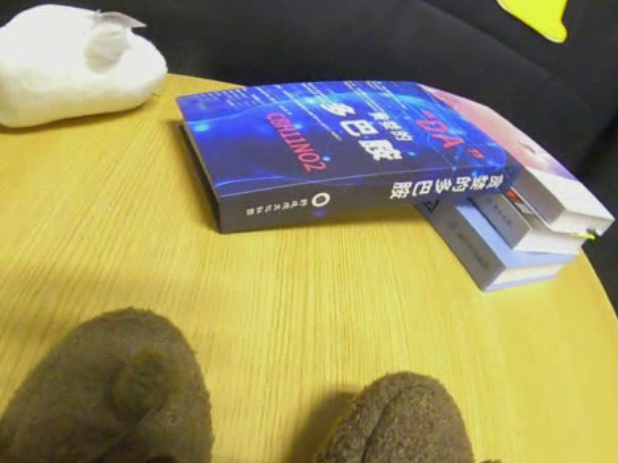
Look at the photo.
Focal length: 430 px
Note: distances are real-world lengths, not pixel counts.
Euclidean point (405, 118)–point (418, 367):
10 inches
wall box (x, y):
not in view
sensor-to-point (371, 327) distance:
11 inches
